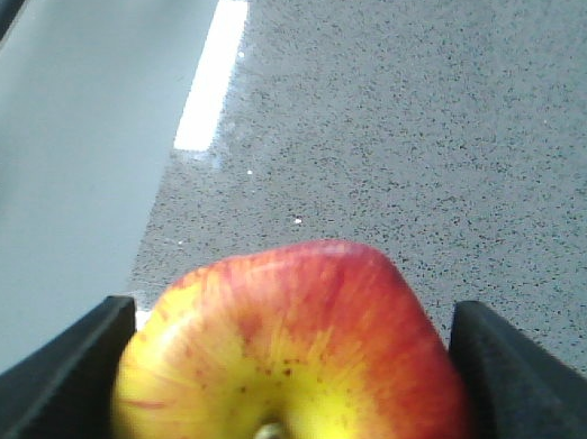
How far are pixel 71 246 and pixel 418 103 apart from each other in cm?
125.9

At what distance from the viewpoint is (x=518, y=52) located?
52.0 cm

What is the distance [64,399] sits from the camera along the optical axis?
8.6cm

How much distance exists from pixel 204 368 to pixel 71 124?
5.955 feet

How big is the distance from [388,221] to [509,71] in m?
0.20

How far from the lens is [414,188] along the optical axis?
0.46 m

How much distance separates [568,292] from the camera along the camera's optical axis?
398mm

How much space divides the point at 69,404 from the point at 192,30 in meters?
1.96

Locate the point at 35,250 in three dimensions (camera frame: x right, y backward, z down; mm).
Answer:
(-701, -1528, 85)

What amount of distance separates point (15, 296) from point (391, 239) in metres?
1.31

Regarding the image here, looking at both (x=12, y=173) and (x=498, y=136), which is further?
(x=12, y=173)

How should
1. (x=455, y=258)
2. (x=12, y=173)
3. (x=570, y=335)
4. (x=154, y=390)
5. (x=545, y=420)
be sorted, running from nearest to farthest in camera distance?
(x=545, y=420) → (x=154, y=390) → (x=570, y=335) → (x=455, y=258) → (x=12, y=173)

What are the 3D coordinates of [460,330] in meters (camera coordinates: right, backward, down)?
(0.033, -0.111, 0.022)

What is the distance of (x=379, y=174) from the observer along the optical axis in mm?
468

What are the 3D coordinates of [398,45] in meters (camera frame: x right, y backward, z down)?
(0.104, -0.544, -0.173)

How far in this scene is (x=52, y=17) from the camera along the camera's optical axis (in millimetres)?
2019

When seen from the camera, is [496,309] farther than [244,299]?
Yes

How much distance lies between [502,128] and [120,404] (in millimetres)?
447

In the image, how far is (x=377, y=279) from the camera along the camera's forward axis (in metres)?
0.10

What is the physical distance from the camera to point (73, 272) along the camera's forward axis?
4.864 ft

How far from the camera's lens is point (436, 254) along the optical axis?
424mm

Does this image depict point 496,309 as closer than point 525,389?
No

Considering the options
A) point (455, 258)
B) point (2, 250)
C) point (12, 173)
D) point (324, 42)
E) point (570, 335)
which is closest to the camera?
point (570, 335)
